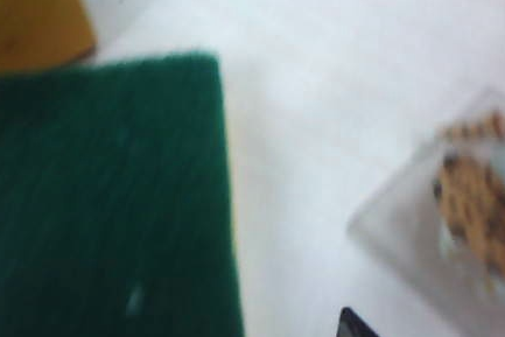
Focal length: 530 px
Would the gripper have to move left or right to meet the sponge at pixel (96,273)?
left
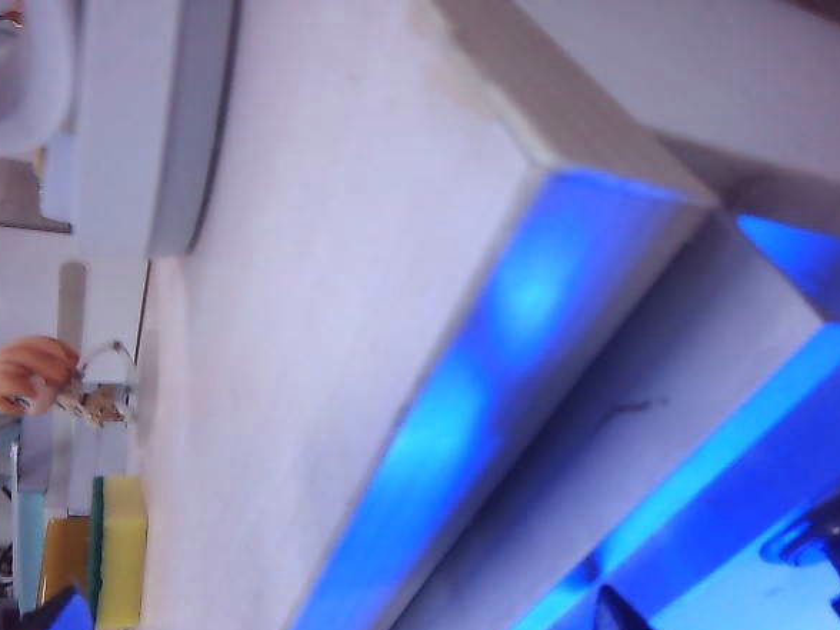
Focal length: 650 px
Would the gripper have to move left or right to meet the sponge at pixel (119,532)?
left
